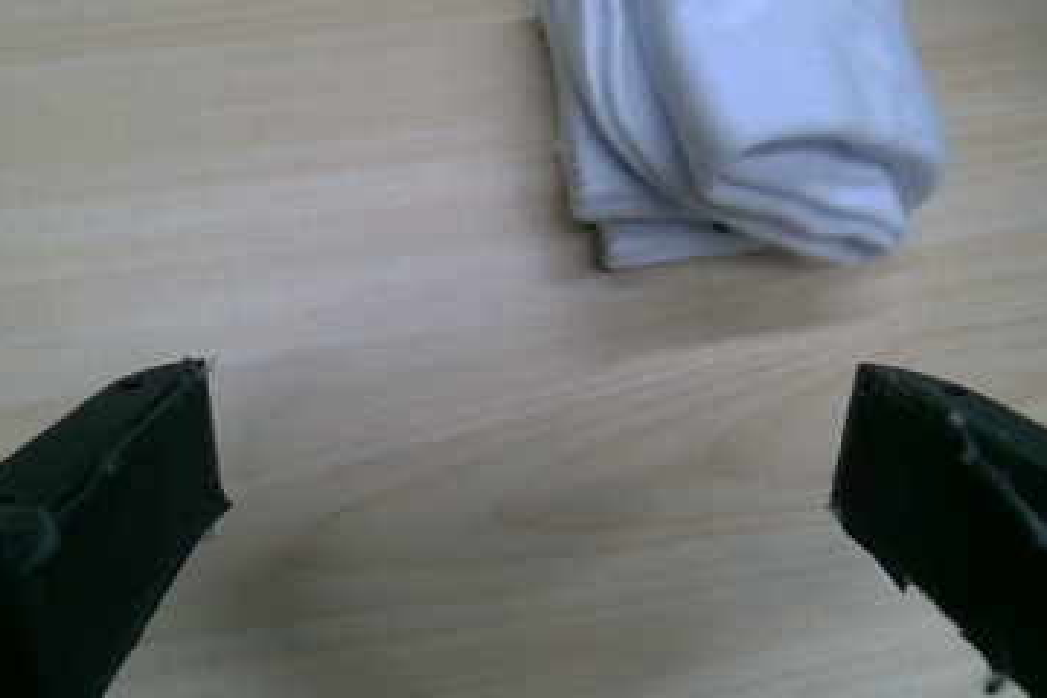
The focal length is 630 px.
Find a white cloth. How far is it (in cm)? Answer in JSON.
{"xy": [751, 138], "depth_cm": 10.4}
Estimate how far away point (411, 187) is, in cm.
14.2
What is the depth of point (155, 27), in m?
0.149
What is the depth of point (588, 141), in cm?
12.5
